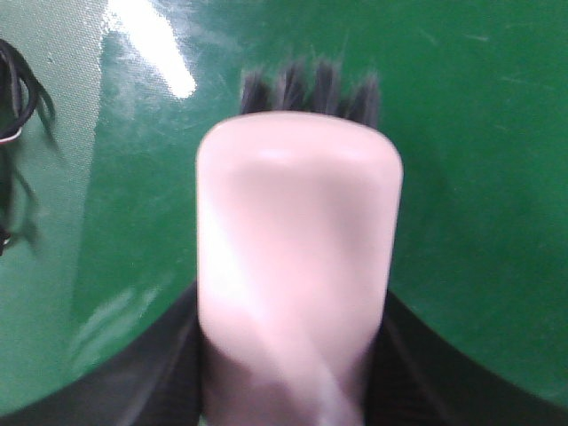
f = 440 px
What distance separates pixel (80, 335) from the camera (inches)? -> about 10.0in
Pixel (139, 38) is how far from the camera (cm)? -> about 20.9cm
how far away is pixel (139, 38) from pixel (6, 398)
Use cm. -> about 22.5cm
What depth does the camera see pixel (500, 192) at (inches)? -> about 8.7in
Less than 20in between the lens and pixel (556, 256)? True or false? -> true
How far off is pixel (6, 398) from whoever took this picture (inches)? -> about 10.4in
